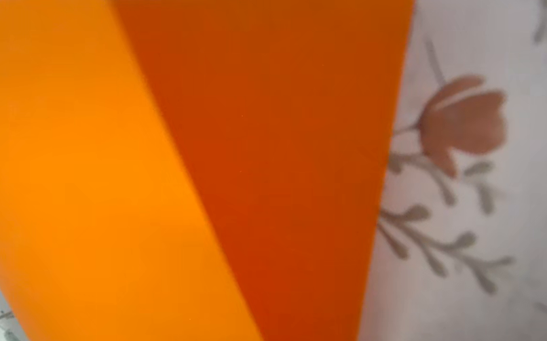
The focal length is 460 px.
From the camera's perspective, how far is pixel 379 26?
0.239ft

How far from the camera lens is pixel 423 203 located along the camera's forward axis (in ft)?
0.23

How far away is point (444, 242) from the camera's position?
0.225ft

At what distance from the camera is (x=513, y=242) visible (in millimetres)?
64

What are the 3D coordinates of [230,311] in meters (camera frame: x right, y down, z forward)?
(-0.009, 0.026, 0.087)

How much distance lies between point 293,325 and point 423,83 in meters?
0.04

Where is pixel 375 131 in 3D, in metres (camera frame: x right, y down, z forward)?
(0.015, -0.005, 0.073)

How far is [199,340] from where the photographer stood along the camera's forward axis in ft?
0.30

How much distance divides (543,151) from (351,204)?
0.085ft

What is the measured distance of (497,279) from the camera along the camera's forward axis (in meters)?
0.06

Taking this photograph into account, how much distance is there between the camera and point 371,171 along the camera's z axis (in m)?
0.07

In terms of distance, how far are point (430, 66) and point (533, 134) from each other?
1.6 cm

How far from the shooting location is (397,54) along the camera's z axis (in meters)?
0.07

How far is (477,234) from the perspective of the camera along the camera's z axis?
66 millimetres

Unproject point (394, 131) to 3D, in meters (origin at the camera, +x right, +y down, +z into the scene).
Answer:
(0.018, -0.005, 0.073)
